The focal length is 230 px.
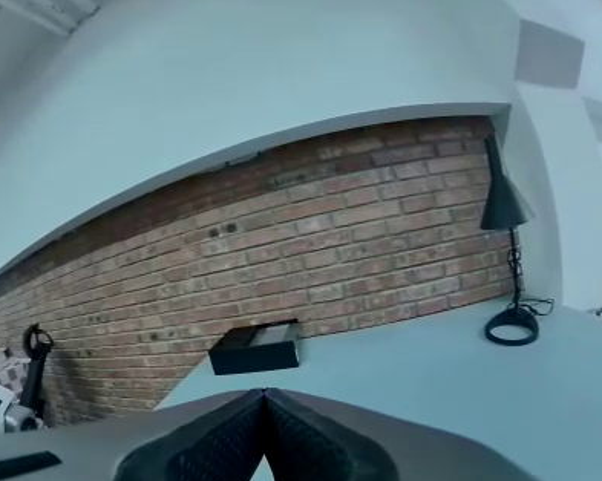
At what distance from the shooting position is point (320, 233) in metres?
0.79

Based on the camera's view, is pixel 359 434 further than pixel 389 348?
No

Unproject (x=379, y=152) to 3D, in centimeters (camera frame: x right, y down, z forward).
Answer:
(27.1, -30.5, 79.2)

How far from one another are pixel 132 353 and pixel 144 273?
15.66 inches

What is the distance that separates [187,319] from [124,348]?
412 millimetres

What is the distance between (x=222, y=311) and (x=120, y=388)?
77.0cm

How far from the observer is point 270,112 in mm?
681

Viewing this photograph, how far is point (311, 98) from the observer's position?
0.68 m

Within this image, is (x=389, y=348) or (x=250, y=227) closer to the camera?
(x=389, y=348)

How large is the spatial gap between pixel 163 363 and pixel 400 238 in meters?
1.07

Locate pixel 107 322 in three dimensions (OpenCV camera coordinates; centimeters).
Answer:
(-90.5, 36.4, 82.0)

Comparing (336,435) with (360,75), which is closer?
(336,435)

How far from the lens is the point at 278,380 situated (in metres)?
0.51

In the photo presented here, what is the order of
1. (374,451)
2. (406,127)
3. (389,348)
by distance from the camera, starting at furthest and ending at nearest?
(406,127), (389,348), (374,451)

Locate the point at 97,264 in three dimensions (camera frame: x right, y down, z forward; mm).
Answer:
(-944, 81, 836)

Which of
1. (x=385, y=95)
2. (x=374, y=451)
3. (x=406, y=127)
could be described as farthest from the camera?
(x=406, y=127)

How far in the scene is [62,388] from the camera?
824 mm

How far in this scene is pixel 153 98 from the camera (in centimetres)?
71.2

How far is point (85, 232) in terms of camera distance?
2.775 ft

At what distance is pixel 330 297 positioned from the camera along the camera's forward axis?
0.78m

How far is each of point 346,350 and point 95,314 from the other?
3.775ft

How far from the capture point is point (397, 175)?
787 millimetres

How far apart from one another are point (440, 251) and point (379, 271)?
232 millimetres
